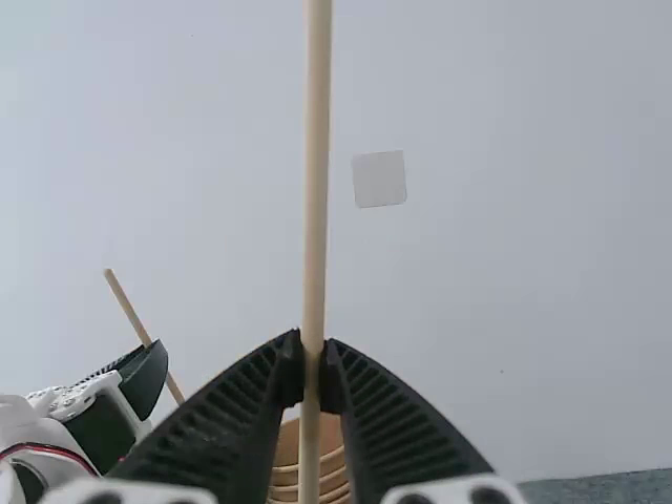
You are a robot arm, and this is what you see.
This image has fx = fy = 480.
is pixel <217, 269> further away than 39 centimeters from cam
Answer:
Yes.
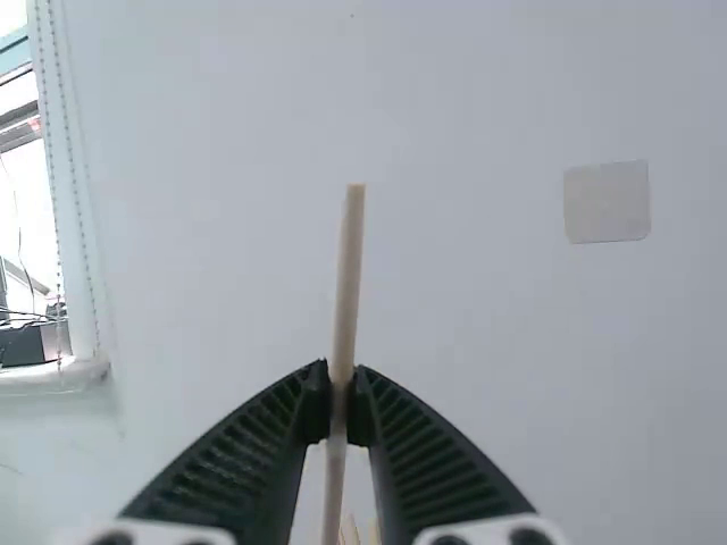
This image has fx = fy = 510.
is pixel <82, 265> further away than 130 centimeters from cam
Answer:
No.
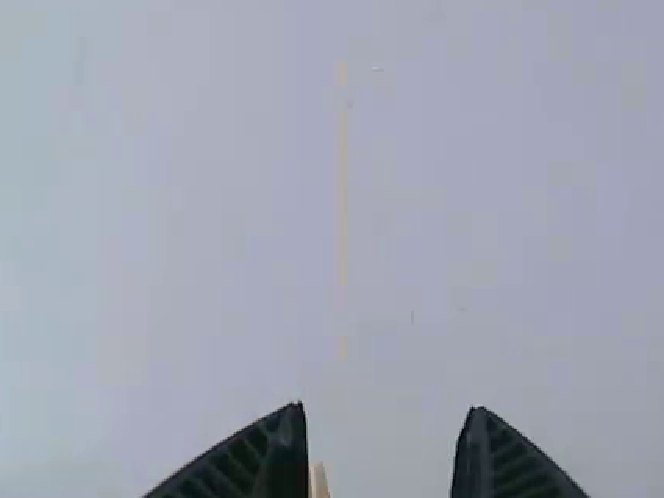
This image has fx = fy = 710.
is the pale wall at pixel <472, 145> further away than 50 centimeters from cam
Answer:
No.
